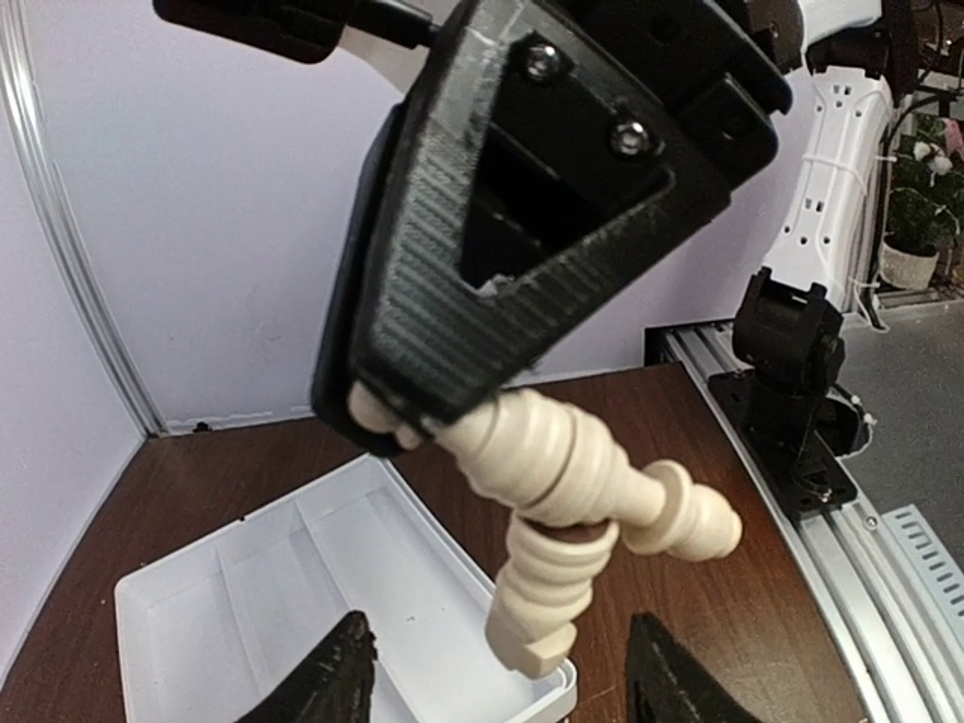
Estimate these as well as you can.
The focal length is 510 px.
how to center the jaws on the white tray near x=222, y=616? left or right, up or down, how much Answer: 0.223 m to the left, 0.228 m down
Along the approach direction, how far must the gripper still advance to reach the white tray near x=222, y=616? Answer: 0.161 m
